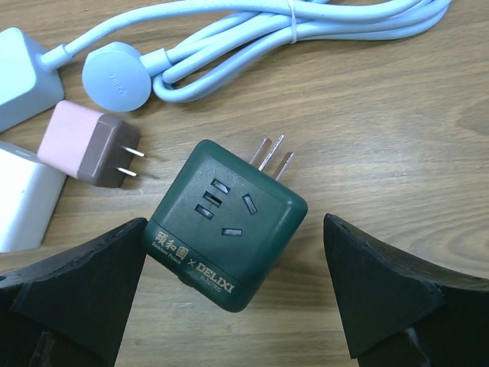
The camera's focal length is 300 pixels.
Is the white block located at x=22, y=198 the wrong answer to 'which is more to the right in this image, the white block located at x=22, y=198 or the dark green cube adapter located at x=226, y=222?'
yes
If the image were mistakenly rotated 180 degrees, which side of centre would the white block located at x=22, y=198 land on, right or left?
right
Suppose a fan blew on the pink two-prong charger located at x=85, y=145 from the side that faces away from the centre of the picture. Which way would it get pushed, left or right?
right
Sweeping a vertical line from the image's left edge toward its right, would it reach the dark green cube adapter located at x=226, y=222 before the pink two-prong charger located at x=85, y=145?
no
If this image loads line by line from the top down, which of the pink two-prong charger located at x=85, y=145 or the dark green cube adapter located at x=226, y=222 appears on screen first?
the pink two-prong charger
